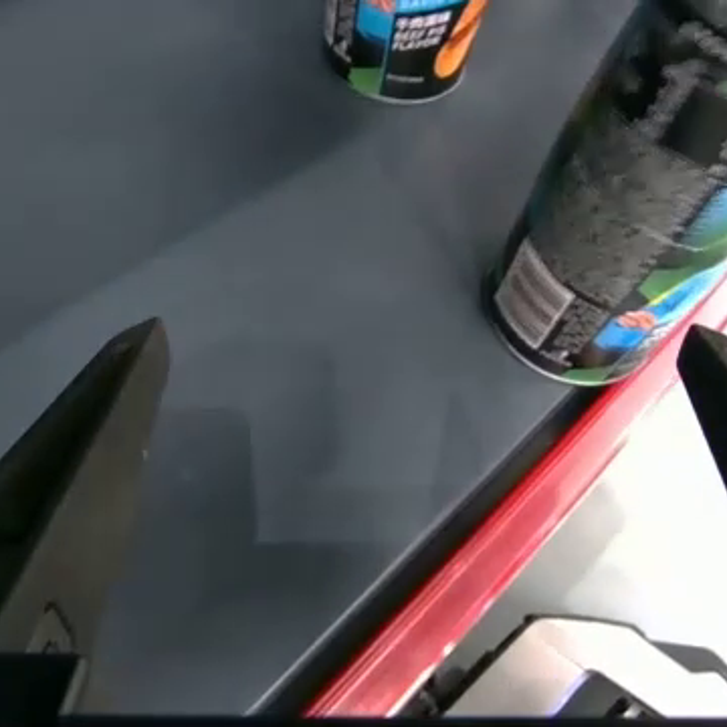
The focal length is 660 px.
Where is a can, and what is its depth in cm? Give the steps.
Position in the image: (400, 41)
Opposite edges: (328, 51), (469, 51)
Size in the image = 469 - 328 = 141 px
Physical size: about 6.1 cm
Depth = focal length * physical size / size in the image = 660 * 6.1 / 141 = 28.6 cm
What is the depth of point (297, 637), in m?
0.184
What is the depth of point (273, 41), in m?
0.300
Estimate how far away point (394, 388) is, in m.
0.224
